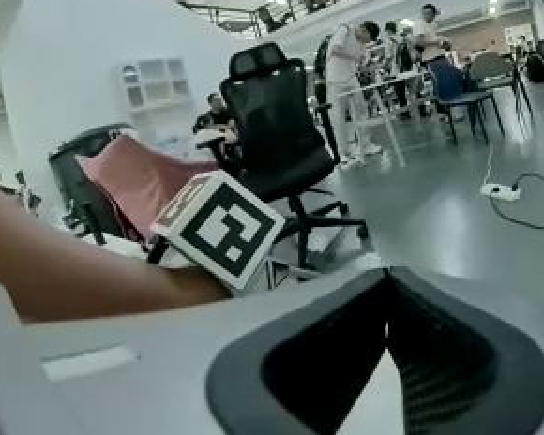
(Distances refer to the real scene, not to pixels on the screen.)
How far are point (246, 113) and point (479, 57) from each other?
7.620ft

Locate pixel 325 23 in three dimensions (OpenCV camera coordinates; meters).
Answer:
(0.923, -4.298, 5.390)

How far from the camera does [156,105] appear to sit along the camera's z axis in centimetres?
373.5

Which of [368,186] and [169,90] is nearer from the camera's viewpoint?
[368,186]

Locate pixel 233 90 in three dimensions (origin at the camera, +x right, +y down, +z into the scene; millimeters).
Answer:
(-261, -721, 1640)

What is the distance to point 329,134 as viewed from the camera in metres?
1.41

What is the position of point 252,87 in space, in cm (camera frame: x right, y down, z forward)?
(-15.1, -74.1, 161.0)

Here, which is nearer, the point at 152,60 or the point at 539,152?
the point at 539,152

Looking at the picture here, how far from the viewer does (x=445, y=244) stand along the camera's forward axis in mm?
1125

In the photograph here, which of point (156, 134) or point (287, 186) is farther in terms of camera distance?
point (156, 134)

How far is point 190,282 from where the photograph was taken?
22.8 cm

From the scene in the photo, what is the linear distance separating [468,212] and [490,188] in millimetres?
242

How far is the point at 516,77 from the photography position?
6.157 ft

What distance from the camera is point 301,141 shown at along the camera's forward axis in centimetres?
164.9

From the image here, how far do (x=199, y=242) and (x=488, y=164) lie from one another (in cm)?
199.7

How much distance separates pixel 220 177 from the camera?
0.23 m

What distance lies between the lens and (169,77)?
12.580ft

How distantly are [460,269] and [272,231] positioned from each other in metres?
1.04

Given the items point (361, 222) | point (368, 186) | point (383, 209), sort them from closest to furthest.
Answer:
point (361, 222)
point (383, 209)
point (368, 186)

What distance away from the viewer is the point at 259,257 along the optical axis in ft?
0.73

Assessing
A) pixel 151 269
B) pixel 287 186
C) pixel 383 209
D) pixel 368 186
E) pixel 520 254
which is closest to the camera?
pixel 151 269

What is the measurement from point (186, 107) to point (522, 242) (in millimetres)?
4222

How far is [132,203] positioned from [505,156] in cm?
239.6
